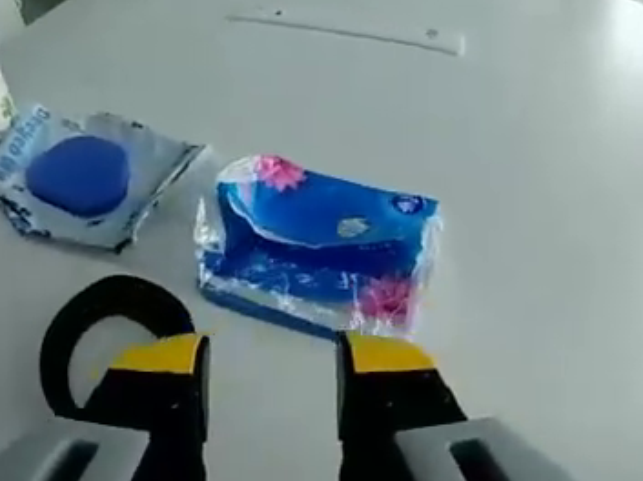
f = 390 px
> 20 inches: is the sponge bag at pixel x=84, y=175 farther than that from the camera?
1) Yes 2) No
2) No
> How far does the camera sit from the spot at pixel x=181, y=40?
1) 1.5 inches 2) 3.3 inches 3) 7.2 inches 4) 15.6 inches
4) 15.6 inches
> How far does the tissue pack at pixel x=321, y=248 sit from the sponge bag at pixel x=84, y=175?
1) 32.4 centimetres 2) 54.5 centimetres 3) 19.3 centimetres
3) 19.3 centimetres
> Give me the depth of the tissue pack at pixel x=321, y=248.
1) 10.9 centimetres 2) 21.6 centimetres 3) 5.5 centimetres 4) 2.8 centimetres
2) 21.6 centimetres
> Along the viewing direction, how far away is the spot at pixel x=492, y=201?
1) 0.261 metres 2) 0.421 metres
1) 0.261 metres
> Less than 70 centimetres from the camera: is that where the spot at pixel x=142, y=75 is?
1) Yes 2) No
1) Yes
